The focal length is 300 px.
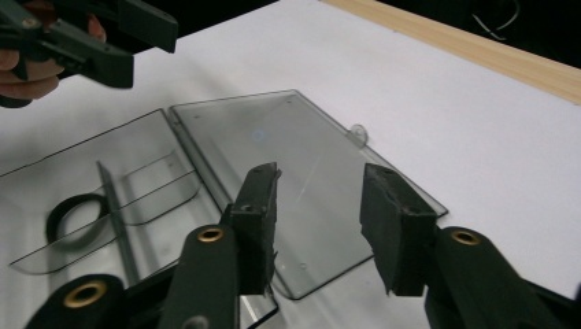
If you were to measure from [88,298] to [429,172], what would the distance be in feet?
0.72

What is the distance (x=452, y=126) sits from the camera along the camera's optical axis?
0.25 m

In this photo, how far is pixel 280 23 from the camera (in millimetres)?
428

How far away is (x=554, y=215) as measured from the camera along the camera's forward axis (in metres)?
0.19

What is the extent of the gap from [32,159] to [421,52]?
41.7 cm

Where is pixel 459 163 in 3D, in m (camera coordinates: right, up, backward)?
(0.128, 0.000, -0.224)

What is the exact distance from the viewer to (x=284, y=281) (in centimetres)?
17.9

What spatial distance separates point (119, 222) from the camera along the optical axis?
0.661ft

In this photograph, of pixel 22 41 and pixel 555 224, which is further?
pixel 555 224

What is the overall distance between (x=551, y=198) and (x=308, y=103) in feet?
0.66

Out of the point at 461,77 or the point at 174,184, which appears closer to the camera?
the point at 174,184

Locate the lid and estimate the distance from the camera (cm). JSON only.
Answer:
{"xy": [274, 129], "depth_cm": 27.3}

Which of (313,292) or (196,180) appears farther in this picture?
(196,180)

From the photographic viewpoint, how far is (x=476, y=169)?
0.22 meters

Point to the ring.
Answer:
(76, 217)

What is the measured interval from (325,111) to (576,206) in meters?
0.19

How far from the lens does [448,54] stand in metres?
0.33

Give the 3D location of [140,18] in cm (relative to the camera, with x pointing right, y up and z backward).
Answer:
(-10.3, 10.1, -20.4)

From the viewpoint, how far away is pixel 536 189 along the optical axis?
202mm
